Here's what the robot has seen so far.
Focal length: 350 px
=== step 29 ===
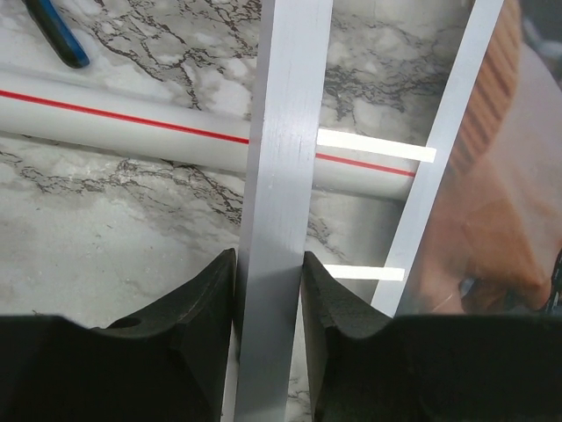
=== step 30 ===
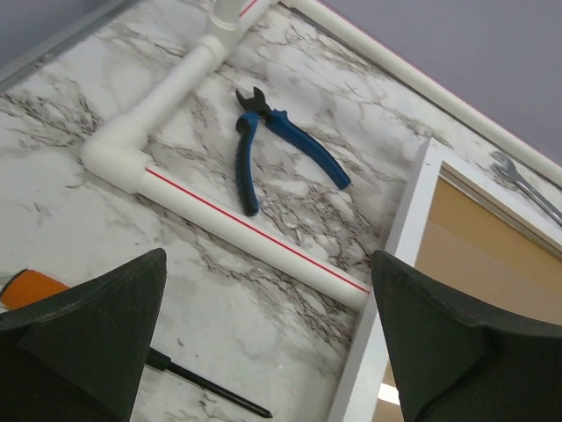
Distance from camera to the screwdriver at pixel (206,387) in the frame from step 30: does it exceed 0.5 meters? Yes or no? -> no
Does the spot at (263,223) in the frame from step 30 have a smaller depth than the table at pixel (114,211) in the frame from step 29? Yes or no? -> no
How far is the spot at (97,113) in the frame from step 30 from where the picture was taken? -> 0.297 meters
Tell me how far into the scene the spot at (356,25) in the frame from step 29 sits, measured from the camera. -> 0.202 meters
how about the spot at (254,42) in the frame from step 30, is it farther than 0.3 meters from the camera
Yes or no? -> yes
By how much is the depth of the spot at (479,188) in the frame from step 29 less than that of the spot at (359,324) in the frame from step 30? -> 0.082 meters
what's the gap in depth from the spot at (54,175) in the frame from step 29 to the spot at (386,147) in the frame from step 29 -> 0.046 meters
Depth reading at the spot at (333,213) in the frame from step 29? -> 0.199 meters
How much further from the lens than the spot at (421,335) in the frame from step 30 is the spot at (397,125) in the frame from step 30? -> 0.370 meters
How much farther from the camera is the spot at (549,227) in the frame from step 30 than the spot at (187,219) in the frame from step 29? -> 0.196 meters
